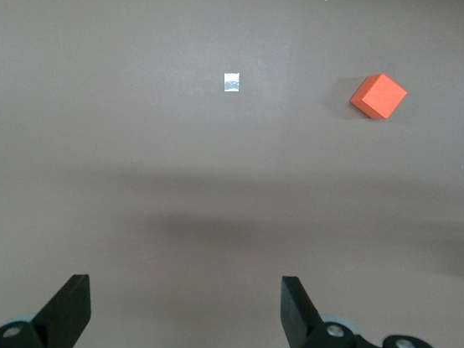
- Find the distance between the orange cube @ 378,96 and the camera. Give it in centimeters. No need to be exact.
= 48
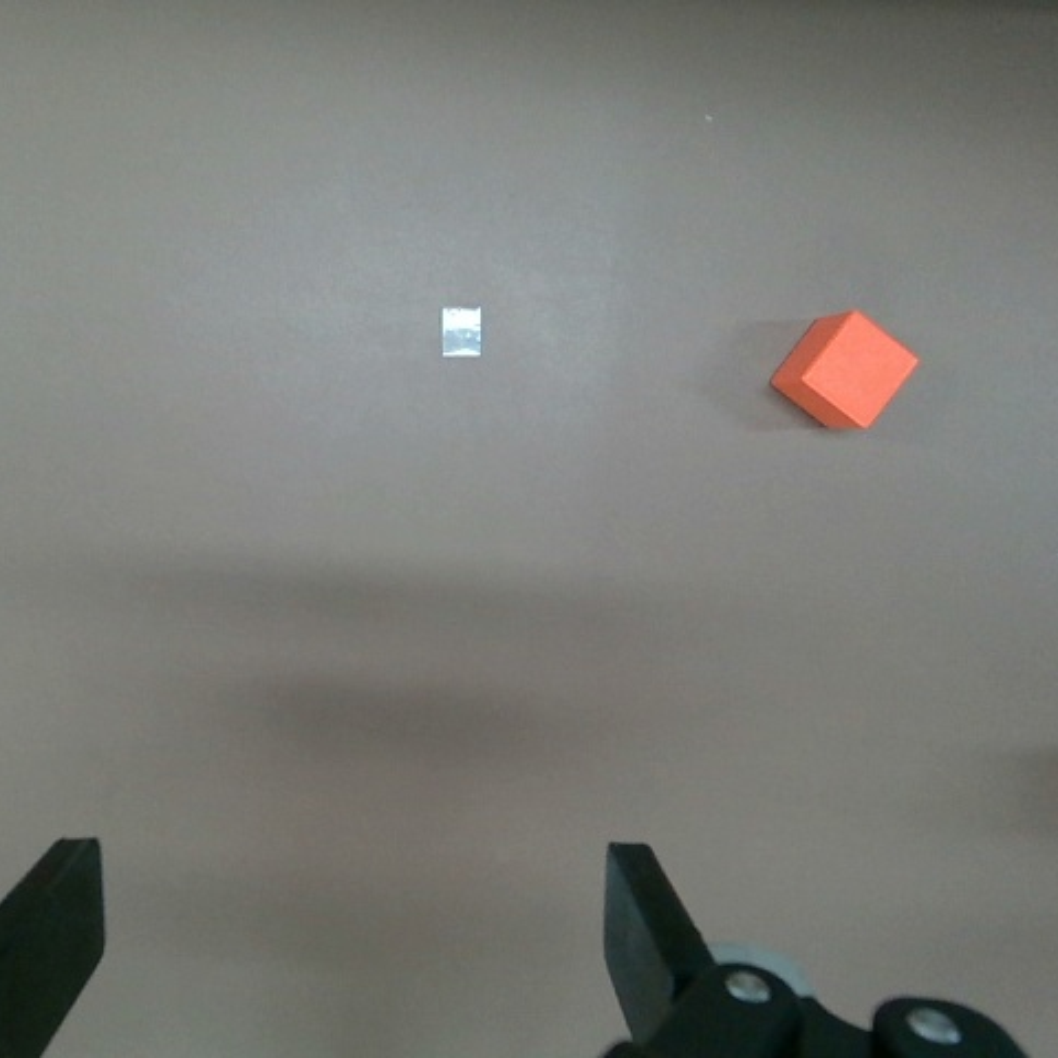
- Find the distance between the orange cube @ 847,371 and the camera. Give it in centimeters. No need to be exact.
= 48
